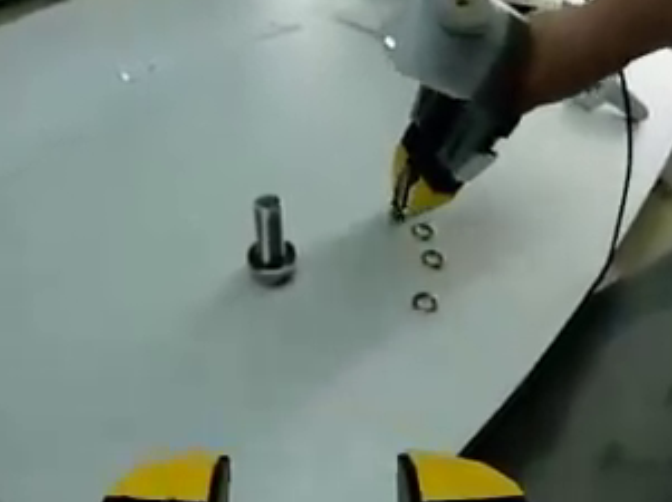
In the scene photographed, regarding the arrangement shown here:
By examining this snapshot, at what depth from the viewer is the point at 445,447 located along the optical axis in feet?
0.88

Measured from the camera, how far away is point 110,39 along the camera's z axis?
2.256ft

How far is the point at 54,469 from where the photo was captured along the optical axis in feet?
0.77

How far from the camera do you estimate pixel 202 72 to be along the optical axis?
58.7 centimetres

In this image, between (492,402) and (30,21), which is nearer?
(492,402)

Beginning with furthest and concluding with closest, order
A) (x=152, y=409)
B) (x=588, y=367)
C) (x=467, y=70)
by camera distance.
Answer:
(x=588, y=367) → (x=152, y=409) → (x=467, y=70)

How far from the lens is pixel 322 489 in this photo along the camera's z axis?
0.810 feet

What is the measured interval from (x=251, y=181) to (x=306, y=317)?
16.0 centimetres

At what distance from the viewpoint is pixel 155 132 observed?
0.48m

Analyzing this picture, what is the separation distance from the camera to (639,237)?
147.8 cm

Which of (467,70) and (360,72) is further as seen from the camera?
(360,72)

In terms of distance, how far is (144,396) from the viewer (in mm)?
277

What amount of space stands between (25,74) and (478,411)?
2.538 feet

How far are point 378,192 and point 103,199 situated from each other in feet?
0.84

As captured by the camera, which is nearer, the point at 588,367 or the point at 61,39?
the point at 588,367

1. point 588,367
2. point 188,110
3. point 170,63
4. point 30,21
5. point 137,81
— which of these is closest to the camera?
point 588,367

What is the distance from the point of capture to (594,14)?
230 mm

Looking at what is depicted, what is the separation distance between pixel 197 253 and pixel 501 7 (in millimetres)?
282

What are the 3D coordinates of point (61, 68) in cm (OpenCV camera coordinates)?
(-42.5, -28.8, 60.9)

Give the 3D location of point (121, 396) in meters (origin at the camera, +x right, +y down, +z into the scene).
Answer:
(-0.138, 0.095, 0.275)

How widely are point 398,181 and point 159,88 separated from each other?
14.05 inches

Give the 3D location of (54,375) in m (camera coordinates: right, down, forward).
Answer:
(-0.194, 0.088, 0.278)

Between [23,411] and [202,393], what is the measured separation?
0.425 ft
